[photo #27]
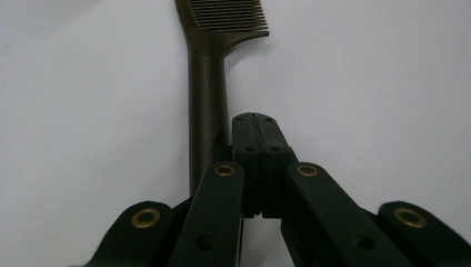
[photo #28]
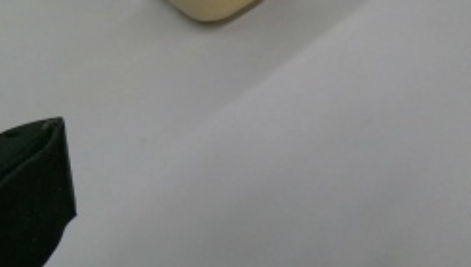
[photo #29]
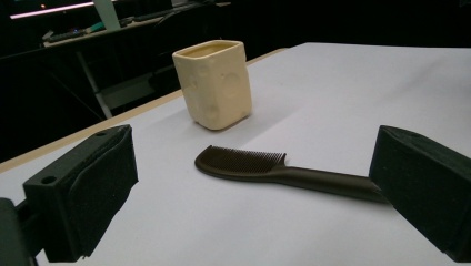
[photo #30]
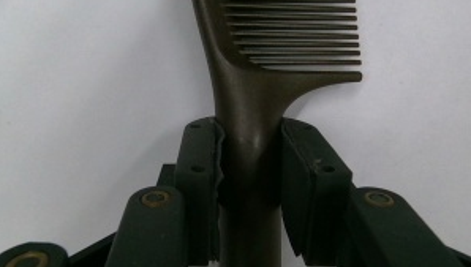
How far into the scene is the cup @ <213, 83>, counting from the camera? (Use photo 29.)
31.0 cm

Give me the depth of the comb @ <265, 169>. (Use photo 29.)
25.4 cm

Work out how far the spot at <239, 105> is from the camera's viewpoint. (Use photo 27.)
12.7 cm

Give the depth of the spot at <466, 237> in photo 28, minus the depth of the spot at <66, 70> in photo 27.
2.5 cm

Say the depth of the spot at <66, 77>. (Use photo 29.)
158.5 cm

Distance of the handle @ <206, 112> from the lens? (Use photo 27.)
10.1 cm

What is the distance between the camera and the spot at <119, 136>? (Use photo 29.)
8.4 cm

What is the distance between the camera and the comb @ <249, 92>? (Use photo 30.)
8.9 cm

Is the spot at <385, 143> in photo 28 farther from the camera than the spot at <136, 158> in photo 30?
yes

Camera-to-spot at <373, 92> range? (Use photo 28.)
20.6 cm

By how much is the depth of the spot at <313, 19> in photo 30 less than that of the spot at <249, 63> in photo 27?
3.9 cm

